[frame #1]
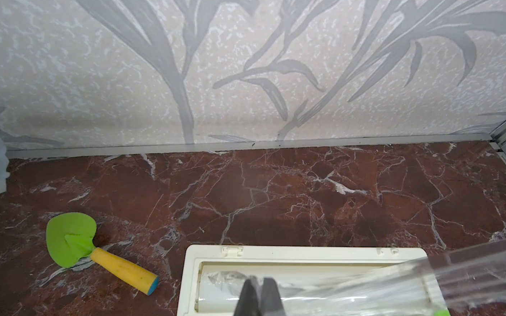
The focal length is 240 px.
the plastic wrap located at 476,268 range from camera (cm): 42.0
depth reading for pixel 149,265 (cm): 38.2
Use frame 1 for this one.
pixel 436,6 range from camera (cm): 36.8
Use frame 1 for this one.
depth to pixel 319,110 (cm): 51.0
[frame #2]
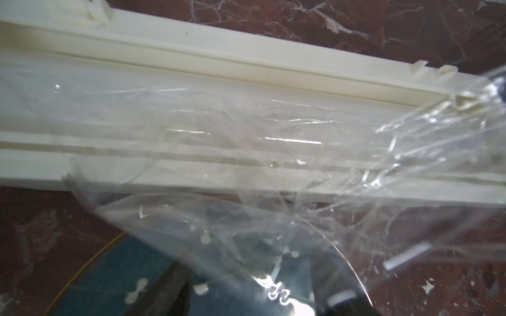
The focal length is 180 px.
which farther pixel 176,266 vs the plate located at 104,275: plate located at 104,275
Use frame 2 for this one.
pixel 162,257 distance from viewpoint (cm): 11.7
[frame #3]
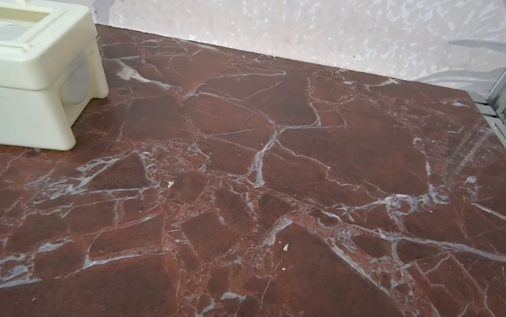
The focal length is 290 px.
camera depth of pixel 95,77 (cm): 28.4
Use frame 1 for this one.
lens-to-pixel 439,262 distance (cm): 42.0
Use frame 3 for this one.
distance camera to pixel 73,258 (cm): 18.7
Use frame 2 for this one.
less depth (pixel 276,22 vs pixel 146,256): pixel 146,256
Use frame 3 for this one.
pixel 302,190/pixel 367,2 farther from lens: pixel 367,2
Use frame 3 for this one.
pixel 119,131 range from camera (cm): 27.2
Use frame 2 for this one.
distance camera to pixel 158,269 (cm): 11.6
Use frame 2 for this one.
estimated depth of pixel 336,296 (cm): 6.7
